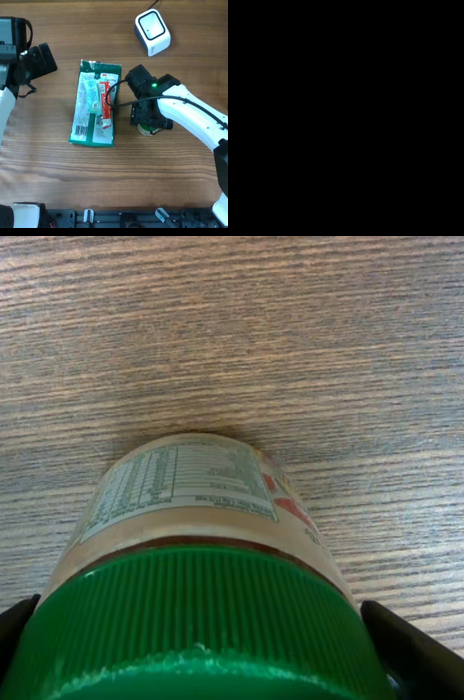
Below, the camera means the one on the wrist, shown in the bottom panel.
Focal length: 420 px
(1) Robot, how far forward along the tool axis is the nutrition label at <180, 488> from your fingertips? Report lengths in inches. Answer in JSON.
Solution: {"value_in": 0.2}
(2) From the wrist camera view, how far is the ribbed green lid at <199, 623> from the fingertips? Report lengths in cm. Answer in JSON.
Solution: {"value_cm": 4.2}
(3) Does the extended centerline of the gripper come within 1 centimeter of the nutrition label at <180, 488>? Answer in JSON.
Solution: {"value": false}
